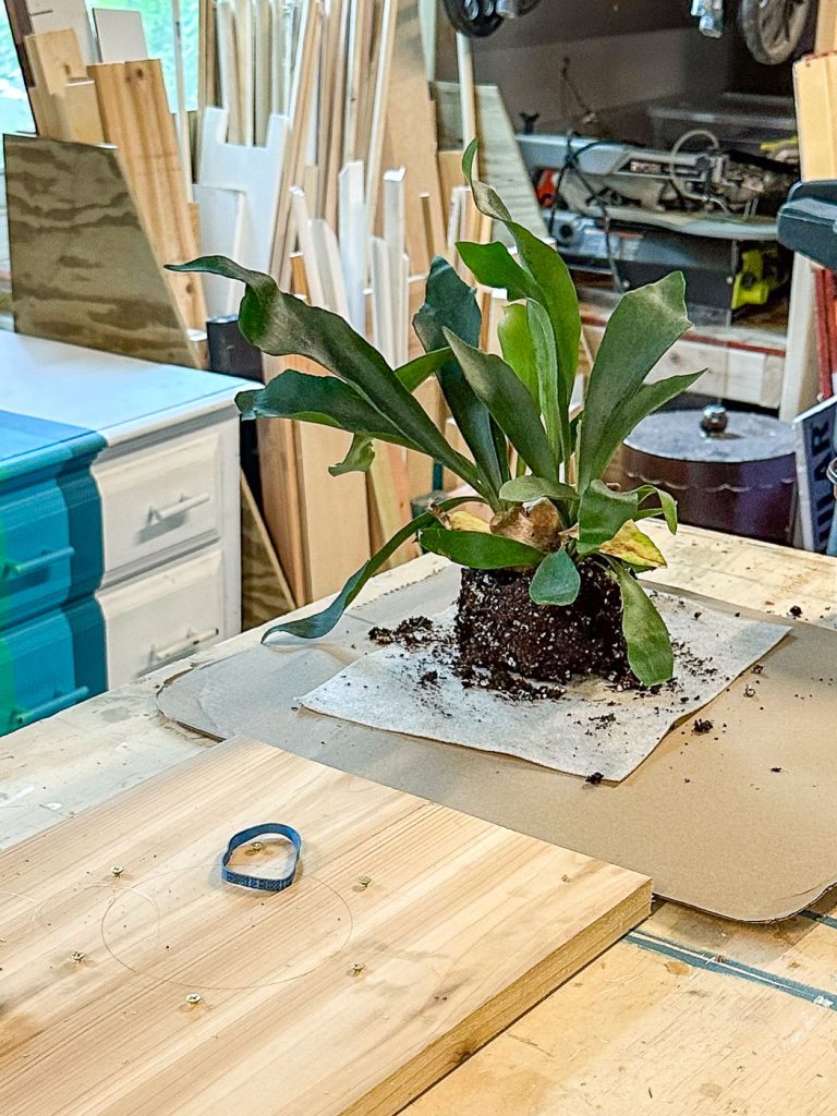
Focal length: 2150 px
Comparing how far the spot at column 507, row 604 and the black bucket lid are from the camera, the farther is the black bucket lid.
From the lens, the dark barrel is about 10.1 feet away.
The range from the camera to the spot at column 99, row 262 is 9.6 feet.
